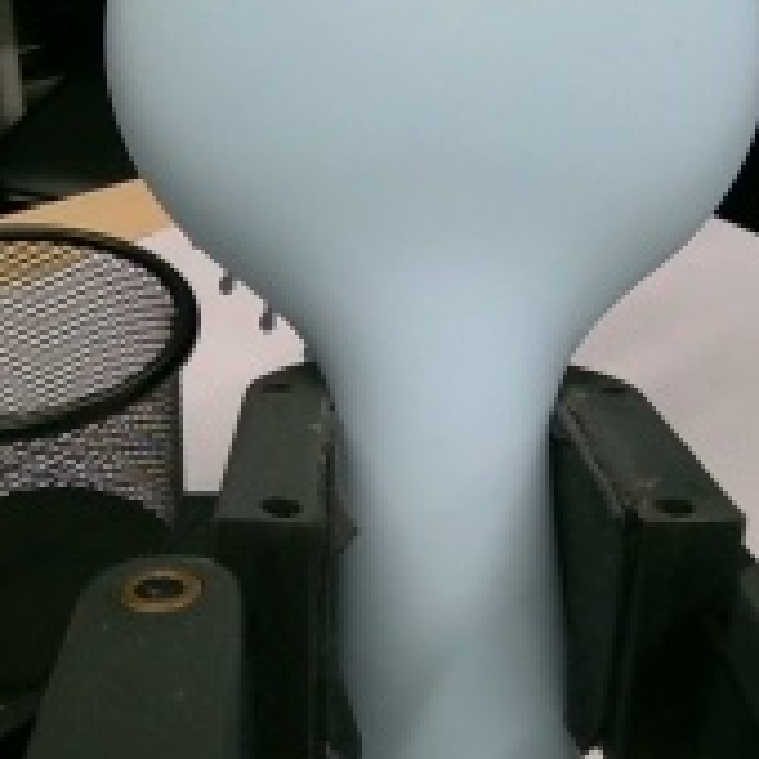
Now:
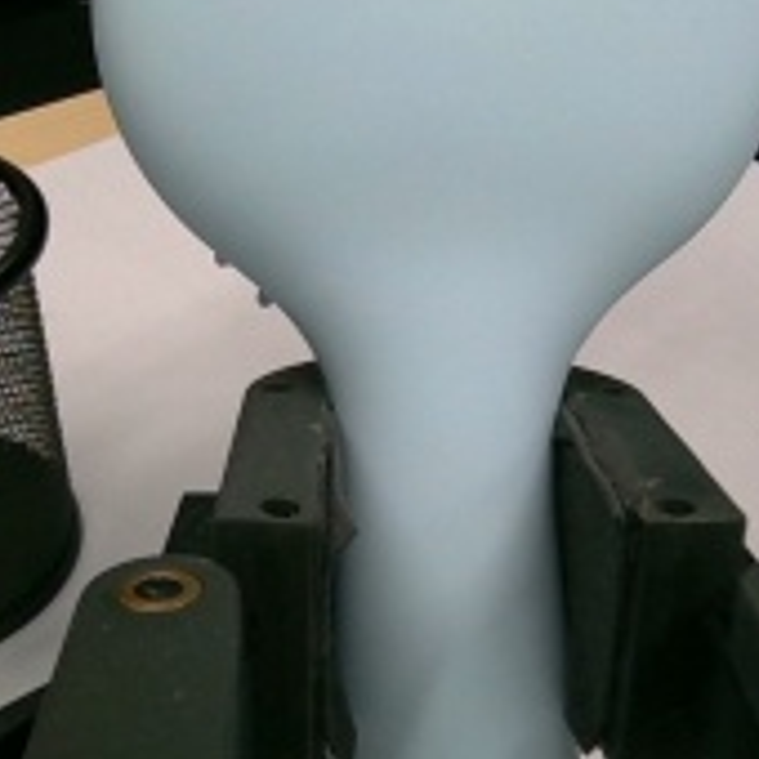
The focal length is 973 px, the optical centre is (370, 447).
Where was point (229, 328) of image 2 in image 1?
hidden
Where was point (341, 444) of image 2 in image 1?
on the gripper
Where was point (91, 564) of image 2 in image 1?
hidden
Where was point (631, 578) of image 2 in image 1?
on the gripper
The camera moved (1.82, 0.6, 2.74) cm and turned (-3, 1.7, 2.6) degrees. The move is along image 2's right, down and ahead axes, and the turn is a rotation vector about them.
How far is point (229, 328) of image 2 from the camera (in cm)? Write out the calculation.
Same point in image 1: hidden, so can't triangulate
Estimated depth ≈ 35.1 cm
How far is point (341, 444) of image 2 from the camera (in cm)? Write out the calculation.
Same point in image 1: it moves with the camera, so can't triangulate
Estimated depth ≈ 10.1 cm
